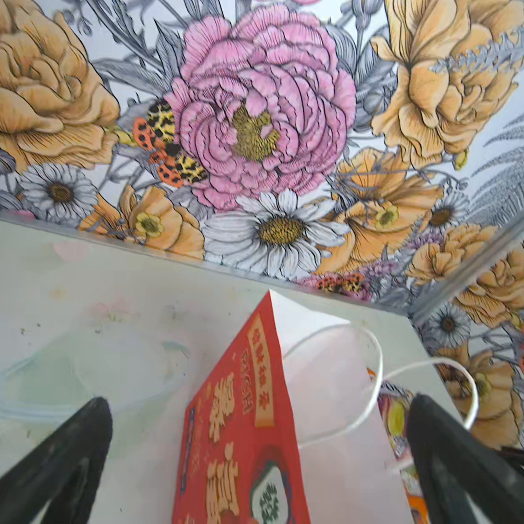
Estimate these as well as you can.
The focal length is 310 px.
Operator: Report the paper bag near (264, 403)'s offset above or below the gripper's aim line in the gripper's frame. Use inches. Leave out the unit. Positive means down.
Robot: 6
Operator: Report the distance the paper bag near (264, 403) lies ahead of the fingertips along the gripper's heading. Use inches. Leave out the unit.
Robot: 5
